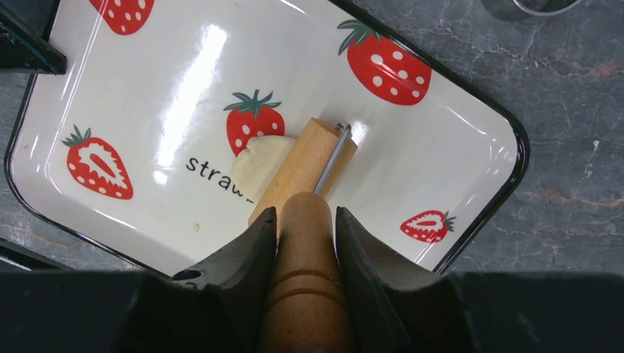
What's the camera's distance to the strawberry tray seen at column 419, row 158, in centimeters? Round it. The depth is 26cm.
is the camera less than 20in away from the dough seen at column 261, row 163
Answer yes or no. Yes.
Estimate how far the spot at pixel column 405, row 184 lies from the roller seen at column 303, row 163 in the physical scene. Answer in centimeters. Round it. Best guess: 10cm.
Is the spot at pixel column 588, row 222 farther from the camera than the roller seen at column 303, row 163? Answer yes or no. Yes.
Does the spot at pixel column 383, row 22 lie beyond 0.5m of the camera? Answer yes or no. No.
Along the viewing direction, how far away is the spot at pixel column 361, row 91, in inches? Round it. I'd estimate 9in.
